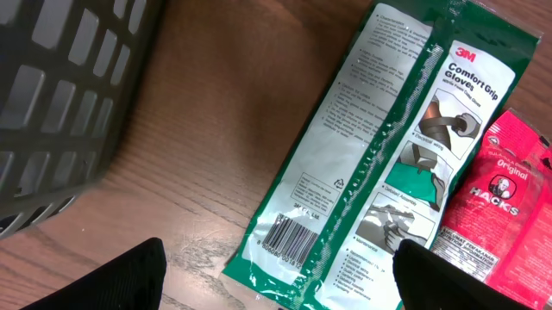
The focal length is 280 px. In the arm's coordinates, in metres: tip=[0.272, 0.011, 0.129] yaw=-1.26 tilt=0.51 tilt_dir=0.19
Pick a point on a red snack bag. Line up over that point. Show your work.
Red snack bag: pixel (493, 241)
Going straight down, the gripper lands at: (265, 204)
Gap right in the picture ≈ 0.172 m
Gap up in the picture ≈ -0.025 m
Picture right, in the arm's axes = (cos(yaw), sin(yaw)) = (cos(-1.26), sin(-1.26)) = (0.306, -0.952)
Picture up, in the arm's axes = (-sin(yaw), cos(yaw)) = (0.952, 0.306)
Move = gap right × picture right + gap up × picture up = 0.172 × (0.306, -0.952) + (-0.025) × (0.952, 0.306) = (0.029, -0.171) m
New position = tip + move = (0.272, 0.011) + (0.029, -0.171) = (0.301, -0.160) m
Length of the move = √(0.029² + (-0.171)²) = 0.173 m
Lined up before the move (within 0.02 m)? 0.173 ≥ 0.02, so no
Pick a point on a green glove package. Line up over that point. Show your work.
Green glove package: pixel (437, 58)
Going straight down, the gripper lands at: (265, 204)
Gap right in the picture ≈ 0.138 m
Gap up in the picture ≈ 0.119 m
Picture right, in the arm's axes = (cos(yaw), sin(yaw)) = (cos(-1.26), sin(-1.26)) = (0.306, -0.952)
Picture up, in the arm's axes = (-sin(yaw), cos(yaw)) = (0.952, 0.306)
Move = gap right × picture right + gap up × picture up = 0.138 × (0.306, -0.952) + 0.119 × (0.952, 0.306) = (0.156, -0.095) m
New position = tip + move = (0.272, 0.011) + (0.156, -0.095) = (0.428, -0.084) m
Length of the move = √(0.156² + (-0.095)²) = 0.183 m
Lined up before the move (within 0.02 m)? 0.183 ≥ 0.02, so no
